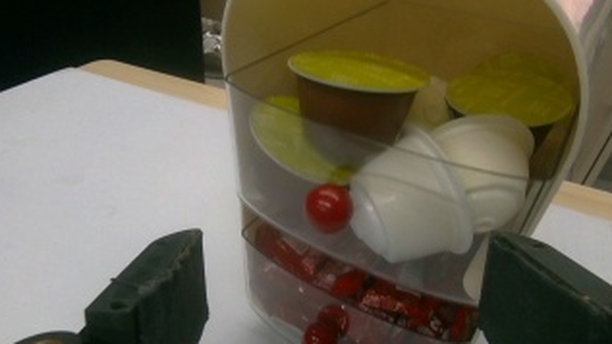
### Guess how far the red knob @ (x=329, y=207) is from the lens. In centimeters, please.
14.1 cm

### How much is the width of the red knob @ (x=329, y=207) (centimeters)?
1.6 cm

